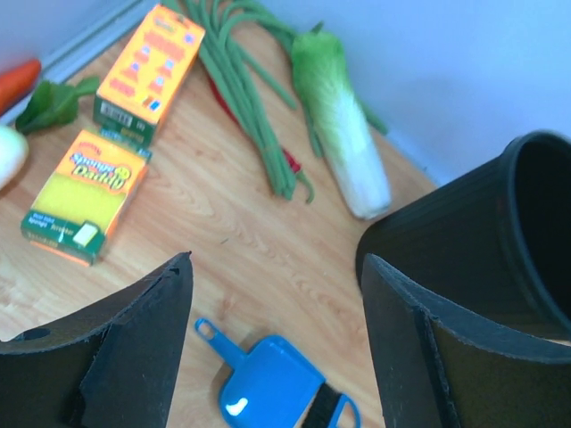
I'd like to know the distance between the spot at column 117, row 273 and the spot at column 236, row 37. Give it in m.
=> 0.409
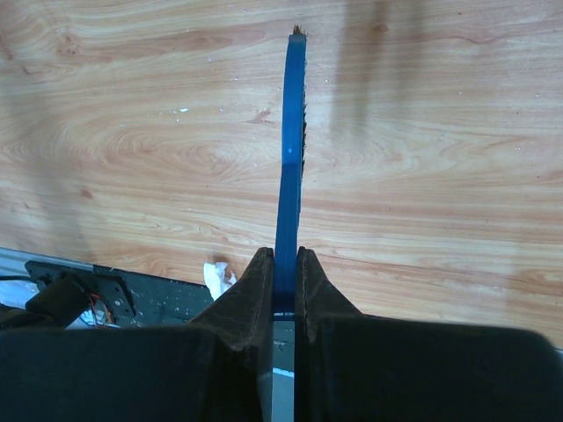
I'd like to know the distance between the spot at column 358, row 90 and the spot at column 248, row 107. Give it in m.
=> 0.090
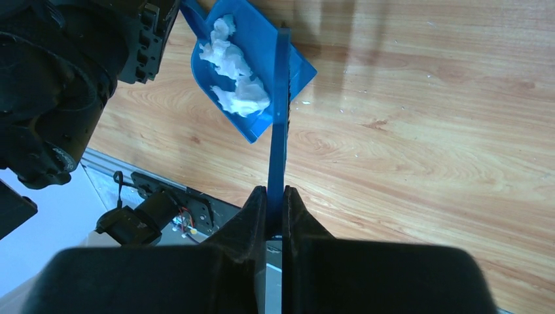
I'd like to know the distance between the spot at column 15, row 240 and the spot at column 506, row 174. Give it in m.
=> 0.856
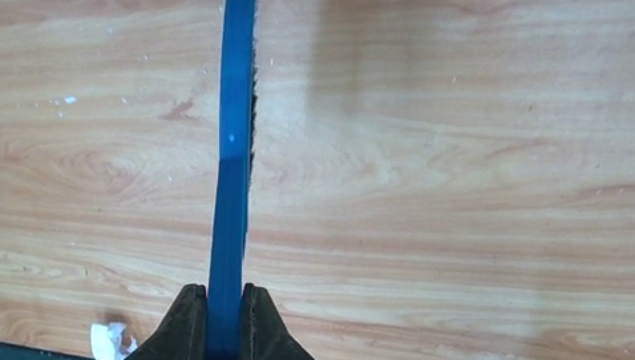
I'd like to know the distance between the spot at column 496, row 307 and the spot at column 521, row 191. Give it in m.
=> 0.071
